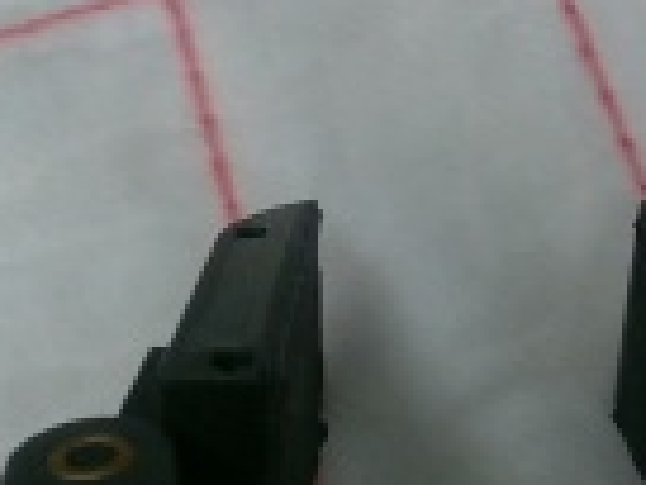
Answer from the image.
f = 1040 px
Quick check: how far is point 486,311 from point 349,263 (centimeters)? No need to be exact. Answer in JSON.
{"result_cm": 2}
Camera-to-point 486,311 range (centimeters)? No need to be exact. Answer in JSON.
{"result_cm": 14}
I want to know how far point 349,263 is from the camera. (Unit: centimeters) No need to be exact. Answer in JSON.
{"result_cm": 15}
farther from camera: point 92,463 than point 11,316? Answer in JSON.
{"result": false}
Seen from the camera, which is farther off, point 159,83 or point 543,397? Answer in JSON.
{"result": "point 159,83"}
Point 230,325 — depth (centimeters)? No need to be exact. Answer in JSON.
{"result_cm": 8}
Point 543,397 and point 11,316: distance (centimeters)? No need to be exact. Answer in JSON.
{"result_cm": 8}
